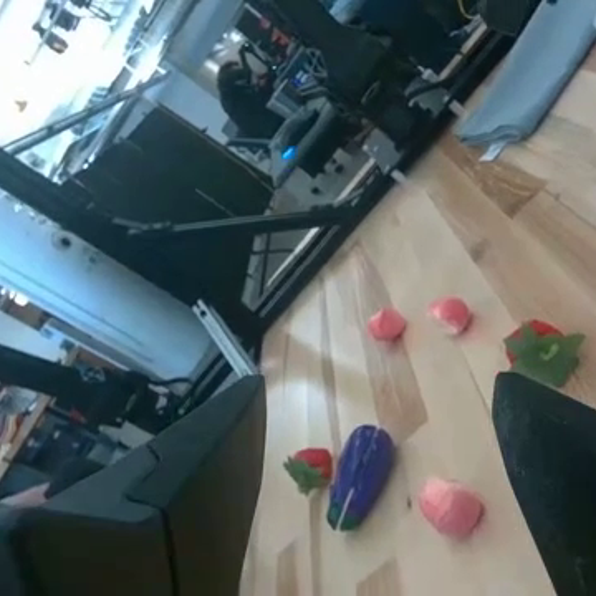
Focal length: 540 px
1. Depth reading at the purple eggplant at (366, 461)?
about 36.7 centimetres
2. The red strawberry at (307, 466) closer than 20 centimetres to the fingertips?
no
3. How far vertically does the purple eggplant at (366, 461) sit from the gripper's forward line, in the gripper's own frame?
17.5 centimetres down
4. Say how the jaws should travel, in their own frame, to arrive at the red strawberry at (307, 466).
3.0 centimetres left, 21.8 centimetres down, 26.0 centimetres forward
